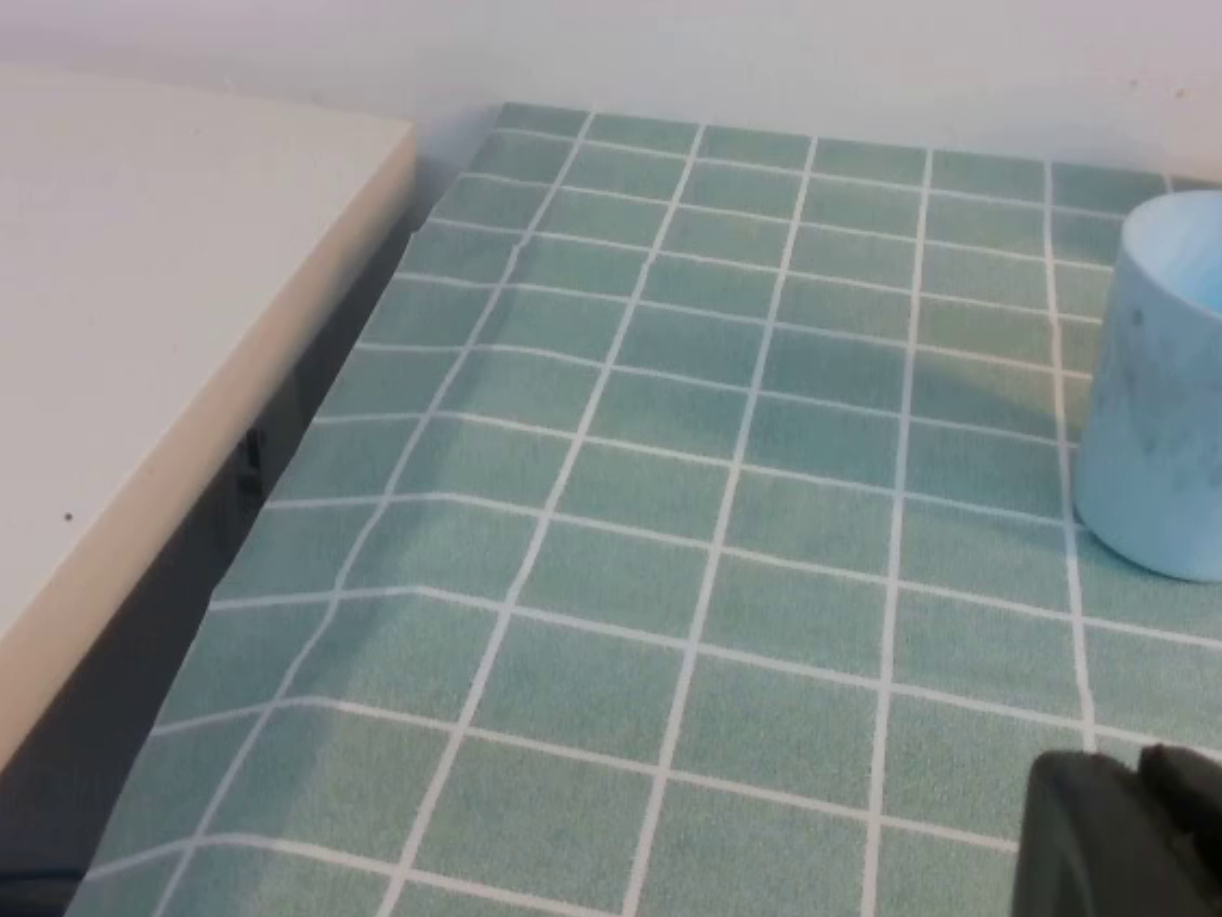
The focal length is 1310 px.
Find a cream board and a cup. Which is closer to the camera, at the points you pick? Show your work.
Cream board: at (83, 349), depth ≈ 44.4 cm
Cup: at (1205, 383), depth ≈ 33.2 cm
Compare the depths: 33.2 < 44.4
Closer to the camera: cup
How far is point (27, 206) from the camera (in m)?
0.52
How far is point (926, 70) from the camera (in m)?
0.60
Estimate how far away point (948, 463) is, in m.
0.42
